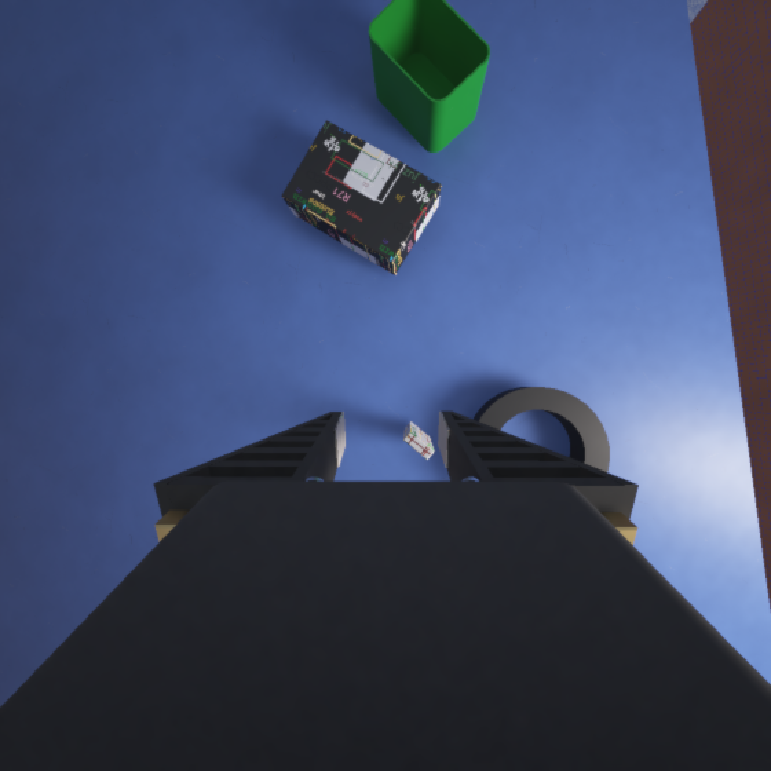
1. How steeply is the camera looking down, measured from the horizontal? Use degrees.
85 deg
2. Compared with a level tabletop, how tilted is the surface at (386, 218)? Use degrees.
0 deg
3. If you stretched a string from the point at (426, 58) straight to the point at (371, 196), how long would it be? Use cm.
16.2 cm
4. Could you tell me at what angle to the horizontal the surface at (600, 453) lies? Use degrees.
0 deg
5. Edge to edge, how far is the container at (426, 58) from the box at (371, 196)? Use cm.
4.0 cm
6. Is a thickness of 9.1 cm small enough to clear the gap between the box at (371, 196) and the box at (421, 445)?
yes
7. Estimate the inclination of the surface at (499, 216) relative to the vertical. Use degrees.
90 deg
